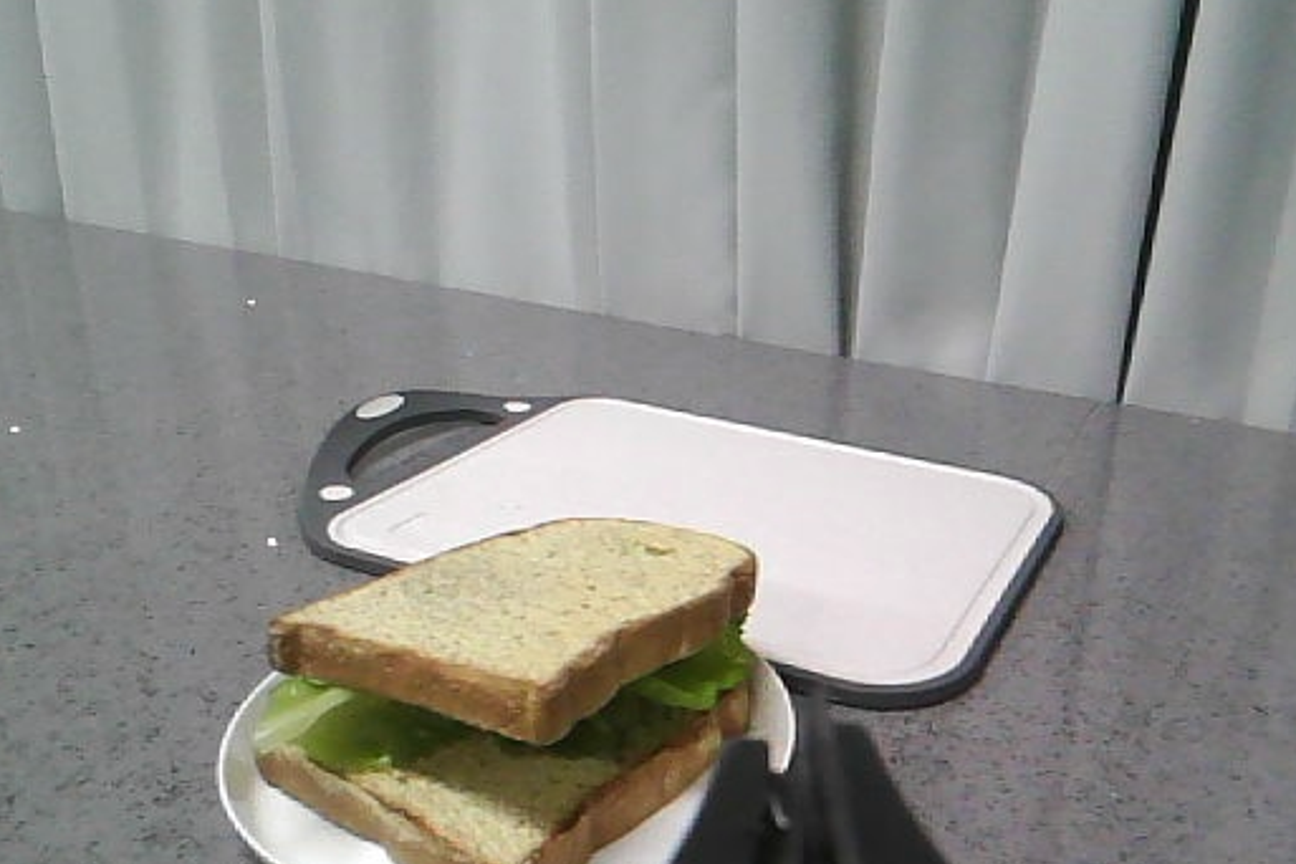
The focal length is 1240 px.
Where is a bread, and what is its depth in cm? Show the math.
Pixel: (511, 632)
Edge pixels: (364, 689), (754, 566)
Span in pixels = sqrt((754 - 364)^2 + (689 - 566)^2) = 409 px
Physical span ≈ 13.5 cm
Distance = focal length * physical span / span in pixels = 1240 * 13.5 / 409 = 40.9 cm
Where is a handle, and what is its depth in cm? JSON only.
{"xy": [332, 491], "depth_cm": 61.2}
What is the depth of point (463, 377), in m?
0.804
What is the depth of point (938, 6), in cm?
78.3
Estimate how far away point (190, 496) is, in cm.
61.6
